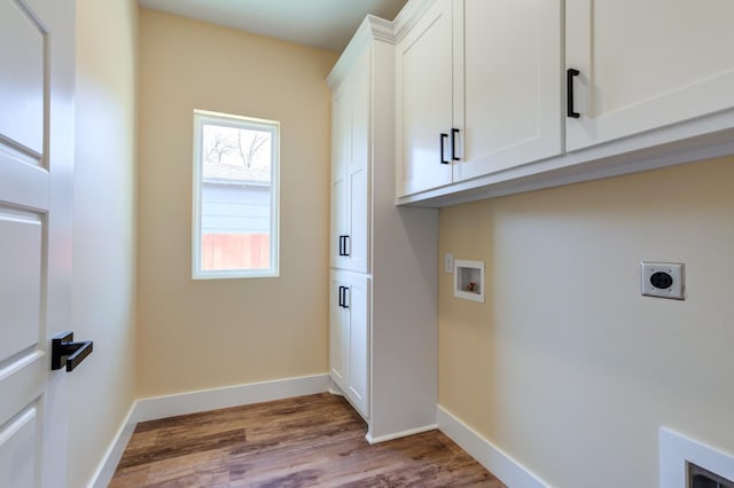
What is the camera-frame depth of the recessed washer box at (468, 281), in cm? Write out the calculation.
Edges: (469, 260), (469, 300)
Real size across the line of sight ≈ 24.4 cm
Apparent size = 300 - 260 = 40 px
Focal length ≈ 340 px
Depth = focal length · real size / apparent size = 340 · 24.4 / 40 = 207.4 cm
